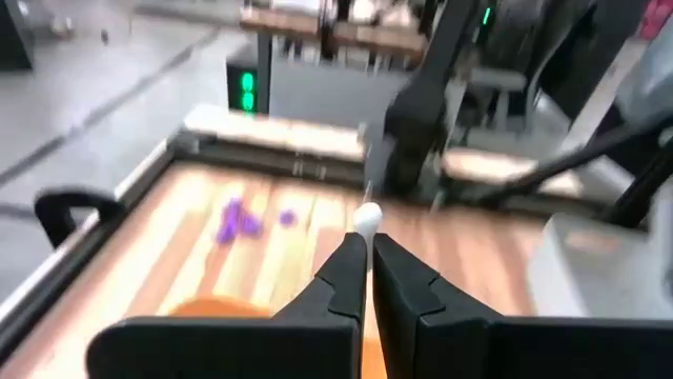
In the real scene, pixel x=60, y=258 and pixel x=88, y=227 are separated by 4.6 cm, point to point.
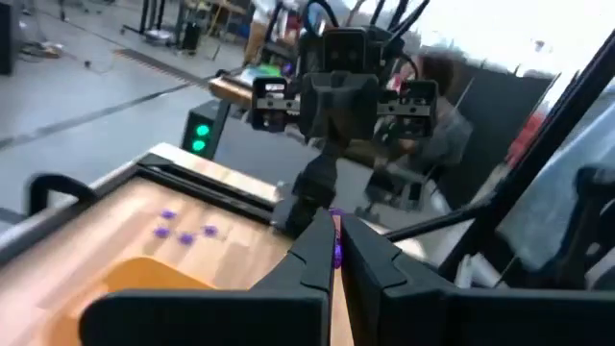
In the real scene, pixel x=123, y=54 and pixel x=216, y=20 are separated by 179.4 cm, point to point.
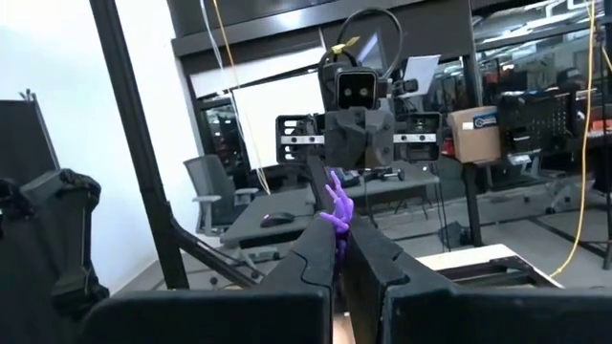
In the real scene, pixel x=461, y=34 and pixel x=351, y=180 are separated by 295.7 cm, point to point.
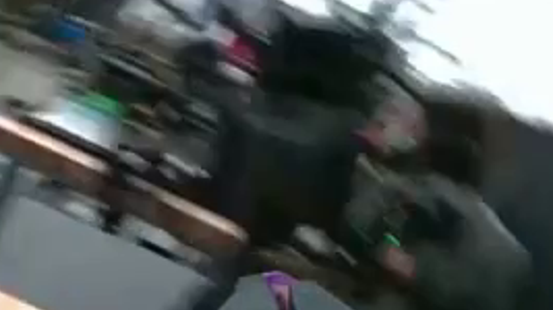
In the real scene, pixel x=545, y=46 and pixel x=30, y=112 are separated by 318.1 cm, point to point.
